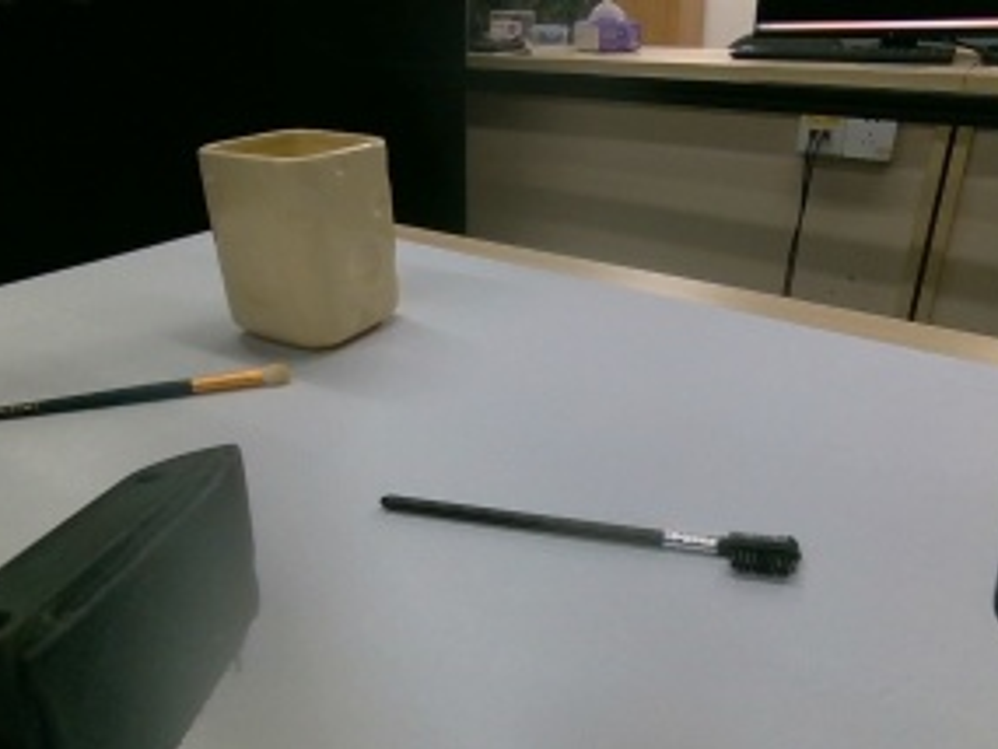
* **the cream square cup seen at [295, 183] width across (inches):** 3.9
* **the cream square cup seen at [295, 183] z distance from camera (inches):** 15.4
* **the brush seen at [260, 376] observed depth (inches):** 15.9
